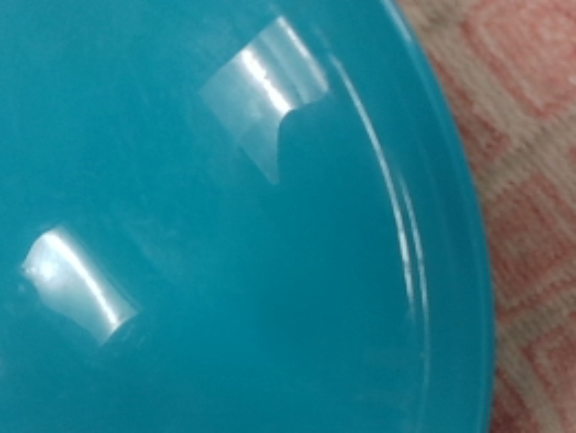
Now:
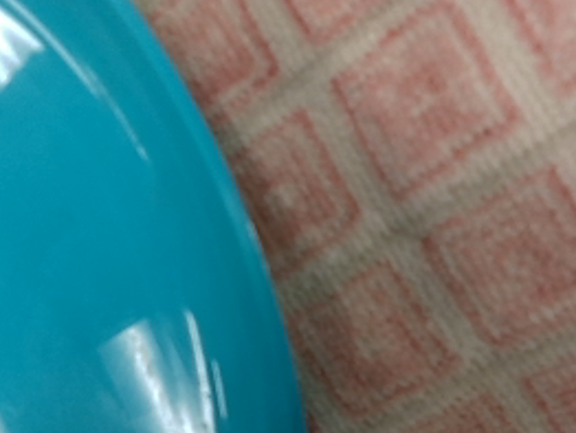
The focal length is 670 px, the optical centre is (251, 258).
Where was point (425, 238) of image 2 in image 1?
[464, 21]
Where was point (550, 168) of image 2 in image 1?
out of view
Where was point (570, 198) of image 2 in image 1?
out of view
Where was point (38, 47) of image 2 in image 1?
out of view
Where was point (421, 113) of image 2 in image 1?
out of view
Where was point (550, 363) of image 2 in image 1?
out of view
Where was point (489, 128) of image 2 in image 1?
out of view
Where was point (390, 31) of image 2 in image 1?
out of view
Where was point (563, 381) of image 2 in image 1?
out of view
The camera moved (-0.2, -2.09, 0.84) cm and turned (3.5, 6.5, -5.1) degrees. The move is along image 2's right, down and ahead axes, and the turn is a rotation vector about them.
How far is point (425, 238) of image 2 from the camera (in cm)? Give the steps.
Match in image 1: (464, 21)
Lens distortion: small
Without the rotation = (464, 21) rotated by (-3.5, -6.5, 5.1) degrees = (397, 88)
Parallax in y = 88 − 238 = -150 px
Pixels from centre = 88 − 258 = -170 px
Depth = (focal length × move down − pixels from centre × move ahead) ÷ parallax = (670 × (-2.09) − (-170) × 0.84) ÷ (-150) = (-1400.3 − (-142.8)) ÷ (-150) = -1257.5 ÷ (-150) = 8.4 cm
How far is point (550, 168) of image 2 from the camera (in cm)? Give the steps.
Match in image 1: out of view, so can't triangulate
Depth by eye ≈ 7.7 cm
